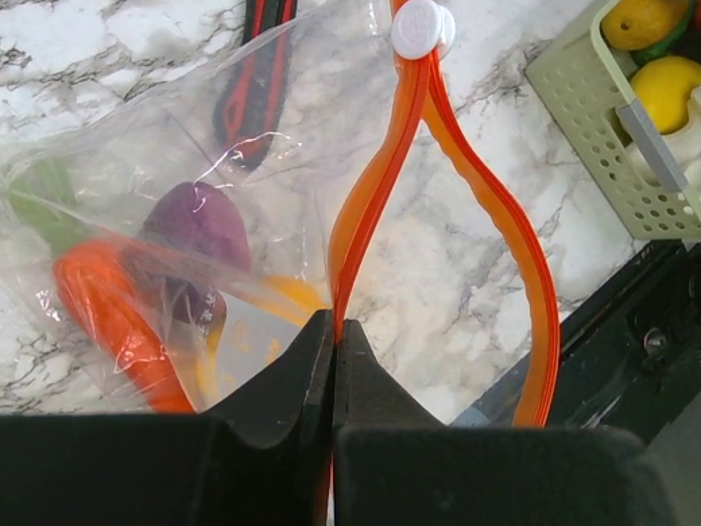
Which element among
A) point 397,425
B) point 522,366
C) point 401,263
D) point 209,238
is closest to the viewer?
point 397,425

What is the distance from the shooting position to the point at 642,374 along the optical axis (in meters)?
0.479

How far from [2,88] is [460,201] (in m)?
0.309

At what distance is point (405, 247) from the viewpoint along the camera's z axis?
39.1 centimetres

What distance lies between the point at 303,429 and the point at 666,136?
469mm

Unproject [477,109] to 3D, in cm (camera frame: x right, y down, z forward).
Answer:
(10.3, -12.3, 42.4)

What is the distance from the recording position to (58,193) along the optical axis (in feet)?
0.989

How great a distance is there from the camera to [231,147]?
344 millimetres

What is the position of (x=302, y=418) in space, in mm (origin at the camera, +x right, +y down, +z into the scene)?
(-7, 23, 77)

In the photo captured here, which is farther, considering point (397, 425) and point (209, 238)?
point (209, 238)

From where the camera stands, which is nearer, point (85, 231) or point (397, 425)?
point (397, 425)

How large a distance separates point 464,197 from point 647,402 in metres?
0.266

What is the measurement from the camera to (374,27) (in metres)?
0.391

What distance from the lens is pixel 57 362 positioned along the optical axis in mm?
299

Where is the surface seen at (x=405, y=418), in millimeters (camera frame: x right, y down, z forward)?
(8, 23, 77)

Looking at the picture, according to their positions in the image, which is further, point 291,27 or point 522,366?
point 522,366

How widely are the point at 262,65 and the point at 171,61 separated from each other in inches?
2.25

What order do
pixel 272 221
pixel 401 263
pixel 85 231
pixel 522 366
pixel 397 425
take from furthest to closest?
pixel 522 366 → pixel 401 263 → pixel 272 221 → pixel 85 231 → pixel 397 425

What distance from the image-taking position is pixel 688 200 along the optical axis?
400 mm

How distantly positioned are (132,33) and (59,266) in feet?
0.495

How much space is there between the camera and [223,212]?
0.282 m

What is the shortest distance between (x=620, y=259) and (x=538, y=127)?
14.6cm

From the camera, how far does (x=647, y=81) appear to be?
0.441 meters
